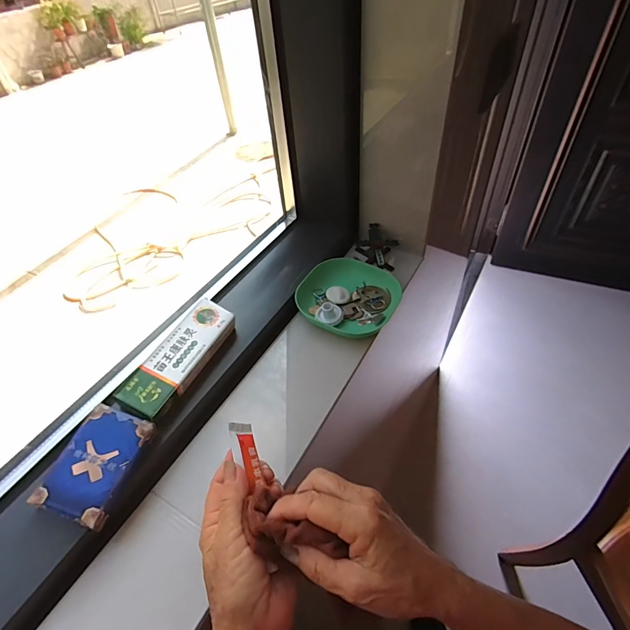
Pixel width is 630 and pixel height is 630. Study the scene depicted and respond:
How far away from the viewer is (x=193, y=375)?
0.40 metres

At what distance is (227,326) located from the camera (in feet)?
1.42

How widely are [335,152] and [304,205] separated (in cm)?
9.2

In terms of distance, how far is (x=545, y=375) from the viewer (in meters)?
1.57

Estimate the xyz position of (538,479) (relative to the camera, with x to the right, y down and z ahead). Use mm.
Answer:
(739, 543, 1267)

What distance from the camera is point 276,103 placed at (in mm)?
481

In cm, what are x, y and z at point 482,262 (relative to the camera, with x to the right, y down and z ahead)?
(82.4, -25.6, 188.2)

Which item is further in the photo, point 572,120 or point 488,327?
point 488,327

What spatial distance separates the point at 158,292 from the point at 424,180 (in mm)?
2130

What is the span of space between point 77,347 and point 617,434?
2.49 metres

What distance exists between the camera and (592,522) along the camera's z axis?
0.75m

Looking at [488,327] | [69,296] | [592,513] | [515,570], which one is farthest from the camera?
[69,296]

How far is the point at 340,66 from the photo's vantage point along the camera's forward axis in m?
0.43

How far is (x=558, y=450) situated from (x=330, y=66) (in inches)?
53.66

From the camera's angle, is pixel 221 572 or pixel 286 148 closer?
pixel 221 572

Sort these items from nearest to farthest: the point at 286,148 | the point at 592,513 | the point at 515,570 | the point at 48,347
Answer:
the point at 286,148, the point at 592,513, the point at 515,570, the point at 48,347

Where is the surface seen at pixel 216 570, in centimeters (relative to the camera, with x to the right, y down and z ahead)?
(-6.7, 17.4, 26.1)

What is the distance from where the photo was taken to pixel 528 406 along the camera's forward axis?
1.40 meters

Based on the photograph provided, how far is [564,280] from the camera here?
176.6 cm

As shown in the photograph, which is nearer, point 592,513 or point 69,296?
point 592,513

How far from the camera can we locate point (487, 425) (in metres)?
1.38

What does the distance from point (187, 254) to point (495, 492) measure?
2172mm

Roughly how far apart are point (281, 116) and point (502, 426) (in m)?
1.28
